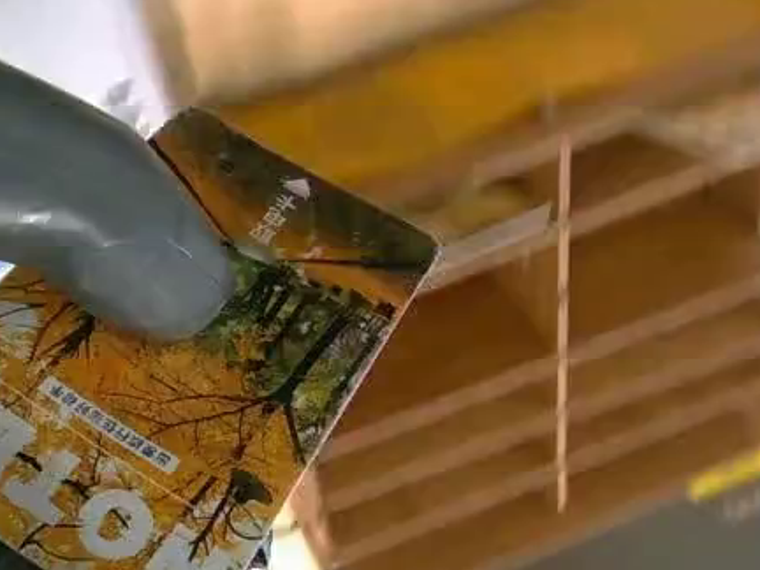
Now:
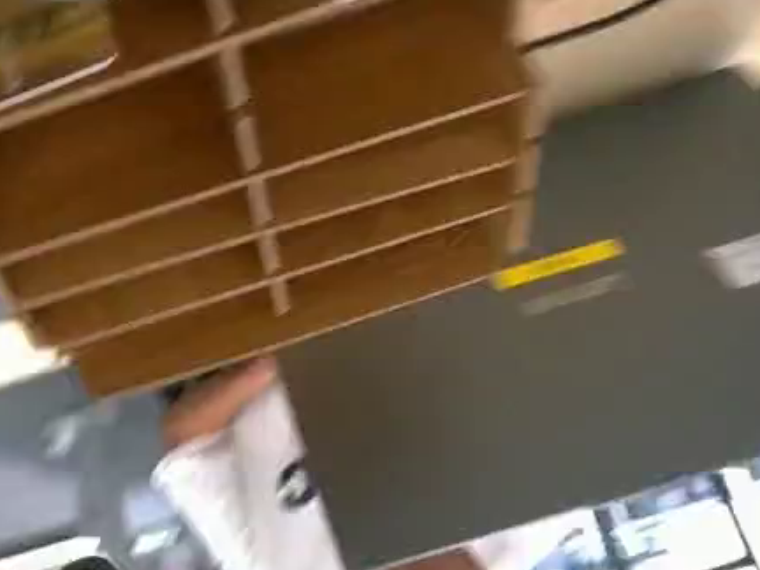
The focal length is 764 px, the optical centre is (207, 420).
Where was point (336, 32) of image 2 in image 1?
[596, 242]
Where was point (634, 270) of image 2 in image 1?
out of view
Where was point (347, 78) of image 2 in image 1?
[622, 275]
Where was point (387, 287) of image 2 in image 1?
[660, 476]
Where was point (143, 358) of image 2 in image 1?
[423, 565]
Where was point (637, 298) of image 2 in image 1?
out of view
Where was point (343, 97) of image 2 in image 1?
[626, 290]
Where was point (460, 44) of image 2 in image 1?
[716, 243]
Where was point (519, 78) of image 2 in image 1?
out of view
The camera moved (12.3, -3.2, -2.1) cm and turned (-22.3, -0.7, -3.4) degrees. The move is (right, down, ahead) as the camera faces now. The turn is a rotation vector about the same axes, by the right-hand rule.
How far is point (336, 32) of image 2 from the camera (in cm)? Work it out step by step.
Same point in image 1: (596, 242)
Lens distortion: small
Corrected for the turn = (596, 242) rotated by (22.3, 0.7, 3.4) degrees = (704, -95)
Shift in x = 704 - 336 = 368 px
Pixels from centre = 704 - 207 = 497 px
Depth = (focal length * move right - pixels from centre * move ahead) / shift = (764 * 12.3 - 497 * (-2.1)) / 368 = (9397.2 - (-1043.7)) / 368 = 10440.9 / 368 = 28.4 cm
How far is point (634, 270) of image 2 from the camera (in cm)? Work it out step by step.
Same point in image 1: out of view, so can't triangulate
Depth ≈ 44.7 cm
